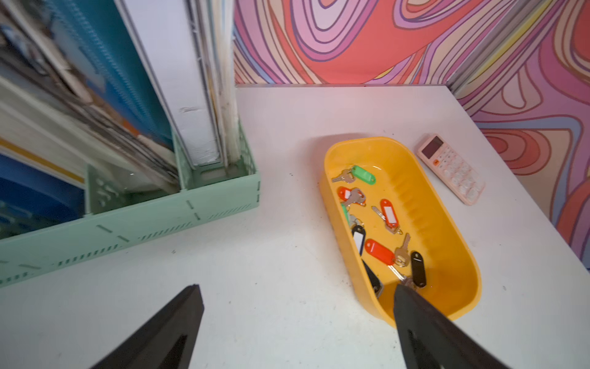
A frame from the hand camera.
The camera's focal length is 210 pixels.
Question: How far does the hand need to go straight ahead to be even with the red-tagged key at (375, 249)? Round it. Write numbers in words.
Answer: seven inches

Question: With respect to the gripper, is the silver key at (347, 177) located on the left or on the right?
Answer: right

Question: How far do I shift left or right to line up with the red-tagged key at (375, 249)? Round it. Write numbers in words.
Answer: right five inches

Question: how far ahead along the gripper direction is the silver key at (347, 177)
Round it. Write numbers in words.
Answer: eleven inches

